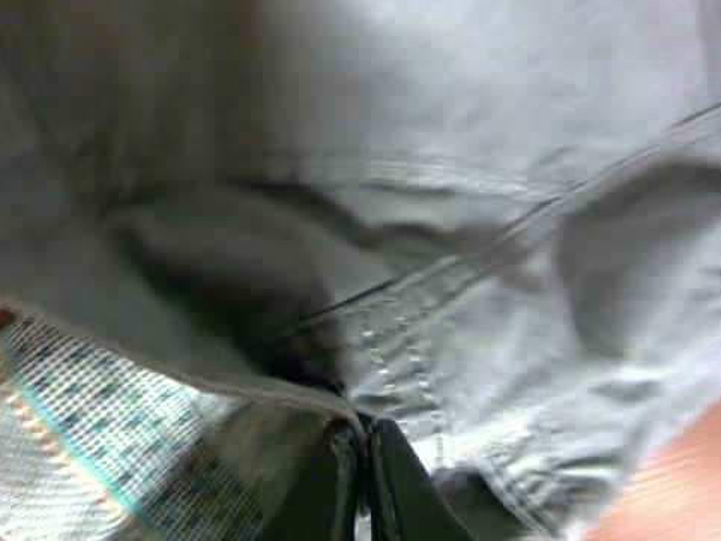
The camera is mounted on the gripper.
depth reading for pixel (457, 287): 18.6 centimeters
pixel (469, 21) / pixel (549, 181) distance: 7.0 centimeters
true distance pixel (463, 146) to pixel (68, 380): 14.9 centimeters
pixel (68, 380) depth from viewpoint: 13.5 centimeters
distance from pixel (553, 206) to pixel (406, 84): 8.1 centimeters
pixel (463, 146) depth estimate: 18.0 centimeters
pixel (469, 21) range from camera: 16.7 centimeters
